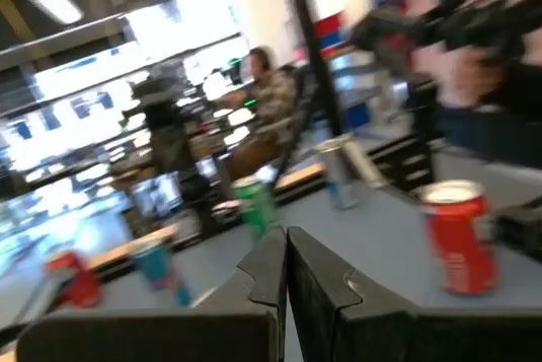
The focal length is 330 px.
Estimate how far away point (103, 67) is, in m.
3.443
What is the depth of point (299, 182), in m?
0.858
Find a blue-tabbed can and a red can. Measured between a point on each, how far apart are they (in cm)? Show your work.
Blue-tabbed can: pixel (151, 254), depth: about 51.0 cm
Red can: pixel (455, 204), depth: about 34.3 cm
Offset in the image plane: about 38.3 cm
Depth offset = 51.0 - 34.3 = 16.7 cm
Straight-line distance = sqrt(offset in the image plane^2 + depth offset^2) = sqrt(38.3^2 + 16.7^2) = 41.8 cm
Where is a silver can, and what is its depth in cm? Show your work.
Location: (342, 184)
Edge pixels: (330, 139), (349, 207)
Apparent size = sqrt((349 - 330)^2 + (207 - 139)^2) = 71 px
Physical size: about 14.6 cm
Distance = focal length * physical size / apparent size = 330 * 14.6 / 71 = 67.9 cm
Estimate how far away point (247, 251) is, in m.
0.643
